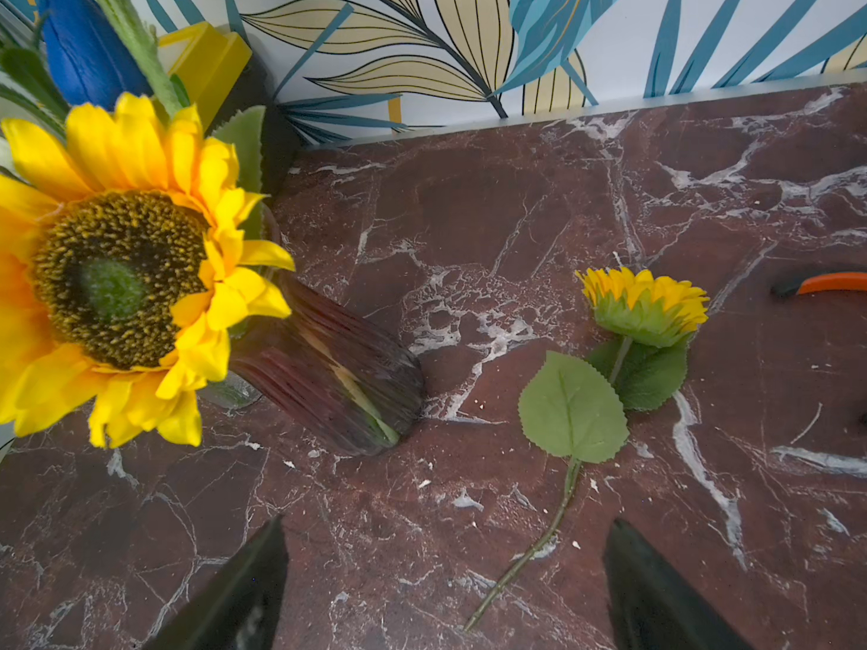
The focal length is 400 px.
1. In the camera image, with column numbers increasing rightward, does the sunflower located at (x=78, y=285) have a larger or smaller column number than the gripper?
smaller
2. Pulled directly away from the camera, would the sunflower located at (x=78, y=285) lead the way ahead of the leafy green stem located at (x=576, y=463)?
no
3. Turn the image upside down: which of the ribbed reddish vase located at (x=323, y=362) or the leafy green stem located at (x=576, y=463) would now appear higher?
the leafy green stem
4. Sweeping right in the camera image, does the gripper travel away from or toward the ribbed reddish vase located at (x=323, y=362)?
away from
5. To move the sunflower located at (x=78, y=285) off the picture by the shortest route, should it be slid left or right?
left
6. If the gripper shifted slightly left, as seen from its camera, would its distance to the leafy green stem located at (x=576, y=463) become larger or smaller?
larger
